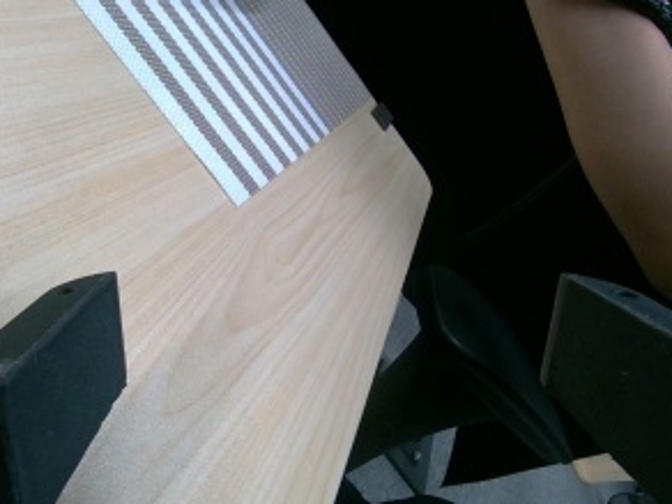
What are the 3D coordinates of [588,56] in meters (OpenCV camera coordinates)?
(0.153, -0.120, 0.323)

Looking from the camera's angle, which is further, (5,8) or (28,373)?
(5,8)

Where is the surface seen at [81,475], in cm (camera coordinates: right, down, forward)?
(-5.9, 5.2, 10.9)

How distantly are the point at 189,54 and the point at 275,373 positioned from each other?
0.536 feet

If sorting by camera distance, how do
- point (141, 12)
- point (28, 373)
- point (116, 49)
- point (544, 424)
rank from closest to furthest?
point (28, 373), point (116, 49), point (141, 12), point (544, 424)

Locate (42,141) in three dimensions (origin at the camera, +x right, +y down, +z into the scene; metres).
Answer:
(-0.090, -0.034, 0.146)

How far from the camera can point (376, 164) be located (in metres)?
0.387

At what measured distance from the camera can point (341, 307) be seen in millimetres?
241

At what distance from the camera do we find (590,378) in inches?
3.62

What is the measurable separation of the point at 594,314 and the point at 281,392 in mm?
116

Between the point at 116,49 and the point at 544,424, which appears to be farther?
the point at 544,424

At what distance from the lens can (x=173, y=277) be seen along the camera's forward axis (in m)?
0.163

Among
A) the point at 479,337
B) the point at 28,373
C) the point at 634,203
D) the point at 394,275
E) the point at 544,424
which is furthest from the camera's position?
the point at 544,424

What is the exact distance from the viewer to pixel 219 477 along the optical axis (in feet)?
0.458

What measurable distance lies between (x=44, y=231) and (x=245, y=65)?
188 mm

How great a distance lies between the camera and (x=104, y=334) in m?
0.084

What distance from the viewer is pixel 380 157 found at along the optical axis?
0.403m

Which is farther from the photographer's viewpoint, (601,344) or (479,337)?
(479,337)

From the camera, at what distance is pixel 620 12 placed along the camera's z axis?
0.314 meters

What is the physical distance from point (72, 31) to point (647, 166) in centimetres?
32.5

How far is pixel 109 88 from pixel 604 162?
0.301 m

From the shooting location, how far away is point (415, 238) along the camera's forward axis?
373mm

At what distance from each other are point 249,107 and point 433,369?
0.244 meters
